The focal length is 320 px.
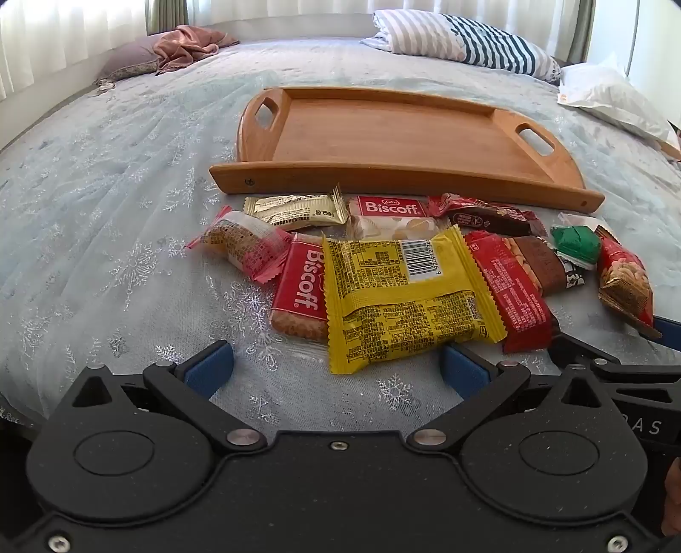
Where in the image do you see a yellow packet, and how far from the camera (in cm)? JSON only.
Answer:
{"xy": [404, 293], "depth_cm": 15.4}

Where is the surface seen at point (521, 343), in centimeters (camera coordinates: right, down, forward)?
(9.4, 3.9, 14.2)

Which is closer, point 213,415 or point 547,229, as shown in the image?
point 213,415

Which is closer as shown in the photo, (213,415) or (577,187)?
(213,415)

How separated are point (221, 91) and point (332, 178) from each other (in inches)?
13.47

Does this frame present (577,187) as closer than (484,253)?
No

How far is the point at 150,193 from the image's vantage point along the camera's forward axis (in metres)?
0.234

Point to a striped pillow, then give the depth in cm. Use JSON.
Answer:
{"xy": [468, 38], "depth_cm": 98.3}

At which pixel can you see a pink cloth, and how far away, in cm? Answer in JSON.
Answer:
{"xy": [187, 46], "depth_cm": 81.7}

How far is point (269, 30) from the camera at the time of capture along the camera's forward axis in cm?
130.6

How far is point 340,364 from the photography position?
0.138 metres

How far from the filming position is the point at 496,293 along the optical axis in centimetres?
15.7

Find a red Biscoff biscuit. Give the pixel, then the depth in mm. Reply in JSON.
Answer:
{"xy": [297, 289], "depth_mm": 162}

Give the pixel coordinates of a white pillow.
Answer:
(613,98)

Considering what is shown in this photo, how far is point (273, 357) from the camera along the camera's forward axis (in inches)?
5.63

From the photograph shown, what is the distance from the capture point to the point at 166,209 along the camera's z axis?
0.718ft

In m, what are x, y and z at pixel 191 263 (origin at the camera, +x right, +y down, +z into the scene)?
(-0.091, -0.003, 0.181)

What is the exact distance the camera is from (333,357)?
0.139 m

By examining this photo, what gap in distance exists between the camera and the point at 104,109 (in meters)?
0.511

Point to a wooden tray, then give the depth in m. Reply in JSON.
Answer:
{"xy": [395, 127], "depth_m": 0.335}

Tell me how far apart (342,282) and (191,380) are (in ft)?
0.284

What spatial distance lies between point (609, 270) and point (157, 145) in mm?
442

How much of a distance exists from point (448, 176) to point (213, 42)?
145.4 cm
